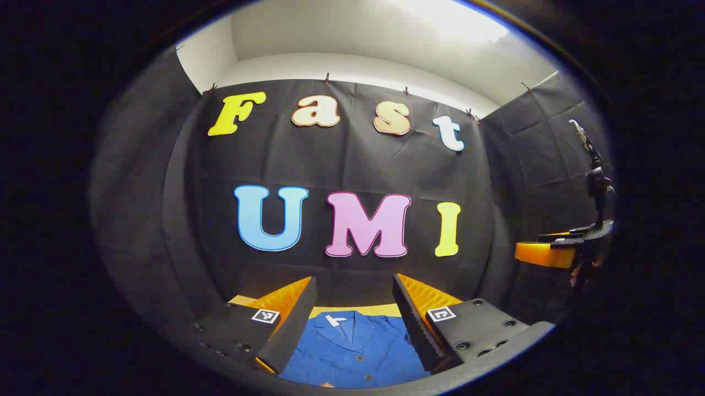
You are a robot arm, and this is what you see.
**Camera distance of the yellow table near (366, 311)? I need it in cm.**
66.9 centimeters or so.

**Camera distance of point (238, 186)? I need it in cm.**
67.8 centimeters or so.

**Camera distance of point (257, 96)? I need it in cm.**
71.5 centimeters or so.

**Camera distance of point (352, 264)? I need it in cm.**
71.7 centimeters or so.

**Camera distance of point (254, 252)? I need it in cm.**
67.3 centimeters or so.

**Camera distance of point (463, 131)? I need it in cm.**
86.9 centimeters or so.

